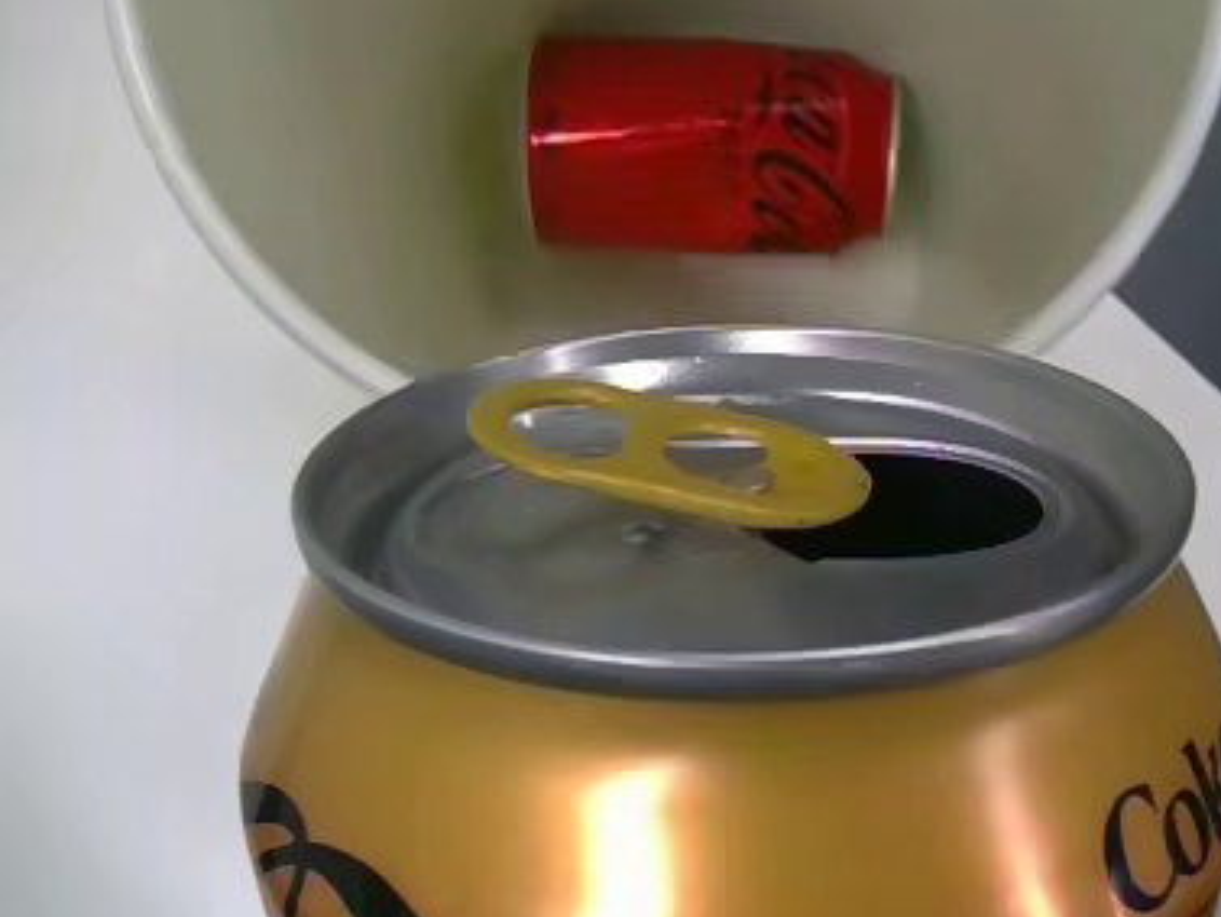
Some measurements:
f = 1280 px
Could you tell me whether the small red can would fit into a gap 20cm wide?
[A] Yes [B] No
A
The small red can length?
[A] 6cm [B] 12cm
B
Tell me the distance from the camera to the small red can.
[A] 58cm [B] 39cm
B
